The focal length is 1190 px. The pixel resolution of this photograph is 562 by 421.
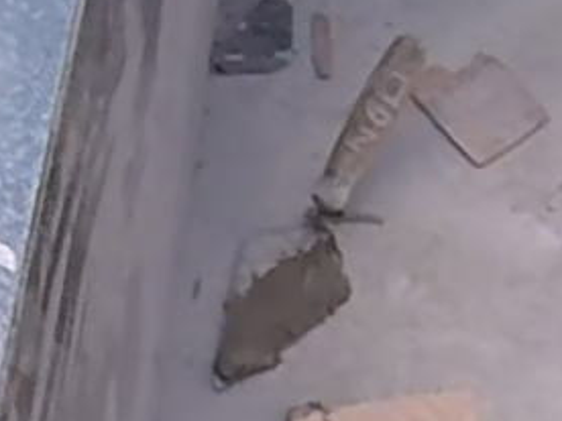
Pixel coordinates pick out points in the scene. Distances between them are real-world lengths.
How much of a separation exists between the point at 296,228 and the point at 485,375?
171 mm

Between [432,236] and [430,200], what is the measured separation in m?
0.030

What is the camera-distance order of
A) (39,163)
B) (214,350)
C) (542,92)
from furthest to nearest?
(542,92) → (214,350) → (39,163)

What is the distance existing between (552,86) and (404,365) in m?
0.259

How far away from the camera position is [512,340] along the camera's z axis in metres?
0.850

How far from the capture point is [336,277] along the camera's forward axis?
86.2cm

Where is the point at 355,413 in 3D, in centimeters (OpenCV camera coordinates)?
(5.0, 13.8, 80.4)

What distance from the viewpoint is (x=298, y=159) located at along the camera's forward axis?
0.922m

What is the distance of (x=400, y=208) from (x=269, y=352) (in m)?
0.152

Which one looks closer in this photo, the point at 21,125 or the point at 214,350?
the point at 21,125

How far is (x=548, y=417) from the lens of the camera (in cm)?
82.2

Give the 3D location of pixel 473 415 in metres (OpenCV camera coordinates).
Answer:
(0.131, 0.141, 0.818)

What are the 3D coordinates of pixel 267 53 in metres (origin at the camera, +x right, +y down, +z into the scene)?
(-0.011, -0.123, 0.941)

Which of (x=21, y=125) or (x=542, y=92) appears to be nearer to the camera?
(x=21, y=125)

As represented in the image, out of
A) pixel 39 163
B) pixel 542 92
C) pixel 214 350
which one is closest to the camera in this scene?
pixel 39 163

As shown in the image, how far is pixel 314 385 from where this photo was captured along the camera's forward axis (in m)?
0.829

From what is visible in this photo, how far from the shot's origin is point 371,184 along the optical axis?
90.1 centimetres

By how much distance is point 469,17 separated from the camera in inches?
38.54

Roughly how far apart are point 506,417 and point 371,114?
228mm

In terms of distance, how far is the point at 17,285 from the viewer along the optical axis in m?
0.368

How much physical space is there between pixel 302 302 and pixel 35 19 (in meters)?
0.472

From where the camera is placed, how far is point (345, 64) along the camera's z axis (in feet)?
3.130
